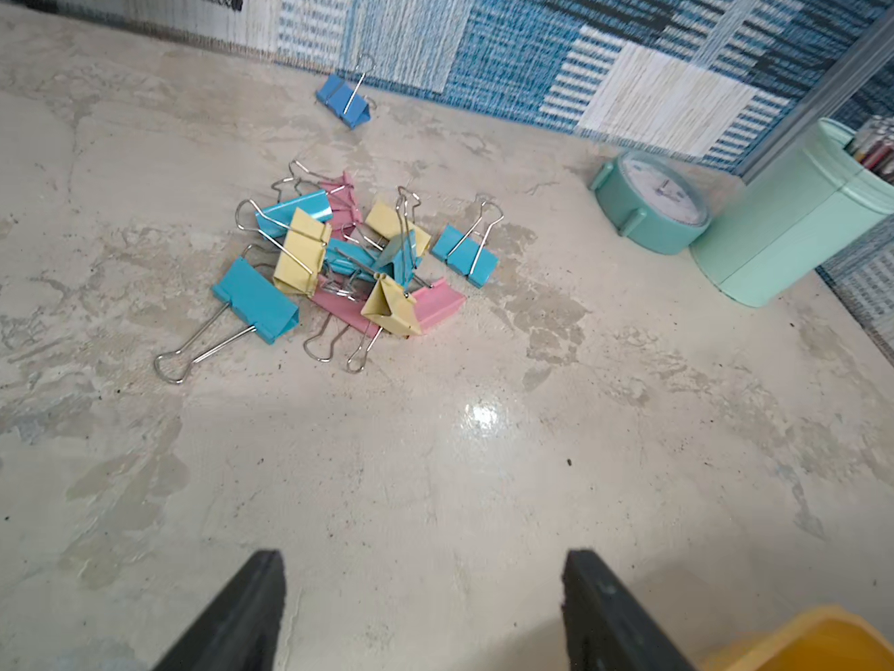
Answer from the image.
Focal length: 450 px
Were the binder clip at column 244, row 290 swapped with the yellow clip at column 389, row 307, would the binder clip at column 244, row 290 move toward the right side of the frame?
a: no b: yes
Answer: b: yes
Put a dot at the midpoint of the binder clip at column 244, row 290 and the yellow clip at column 389, row 307: is the binder clip at column 244, row 290 to the dot's right or left?
a: left b: right
Answer: a: left
